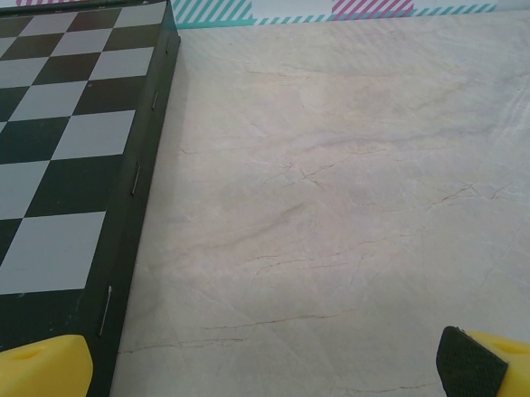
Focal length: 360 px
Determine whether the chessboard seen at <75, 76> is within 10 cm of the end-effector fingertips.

No

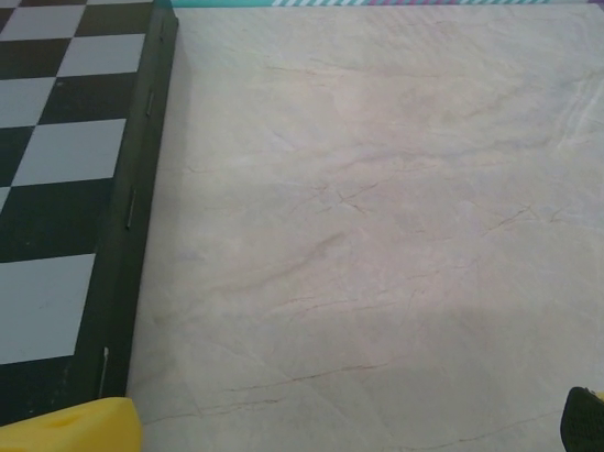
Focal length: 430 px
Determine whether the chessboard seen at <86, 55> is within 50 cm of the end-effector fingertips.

Yes

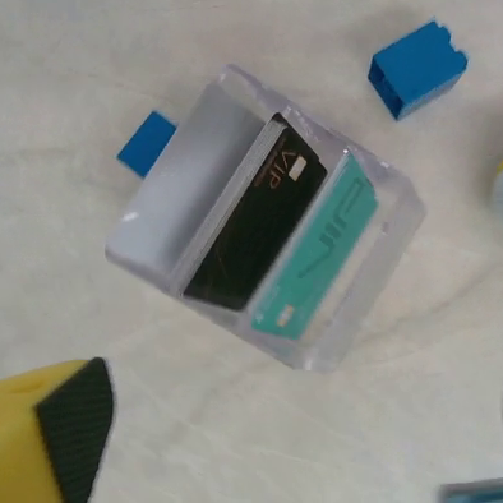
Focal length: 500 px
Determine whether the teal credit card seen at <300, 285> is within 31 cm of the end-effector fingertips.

Yes

